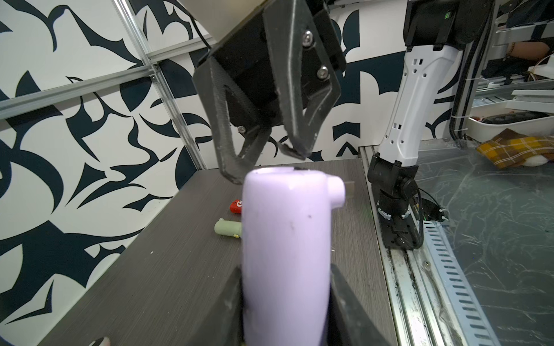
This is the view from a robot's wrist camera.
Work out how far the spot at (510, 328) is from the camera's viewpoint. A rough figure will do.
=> roughly 0.28 m
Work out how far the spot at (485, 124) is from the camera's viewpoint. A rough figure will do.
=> roughly 0.55 m
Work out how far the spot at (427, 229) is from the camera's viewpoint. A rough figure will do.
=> roughly 0.42 m
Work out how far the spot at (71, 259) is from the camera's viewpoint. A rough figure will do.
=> roughly 0.52 m
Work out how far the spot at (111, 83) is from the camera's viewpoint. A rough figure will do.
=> roughly 0.61 m
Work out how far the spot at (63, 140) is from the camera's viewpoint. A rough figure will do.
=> roughly 0.52 m
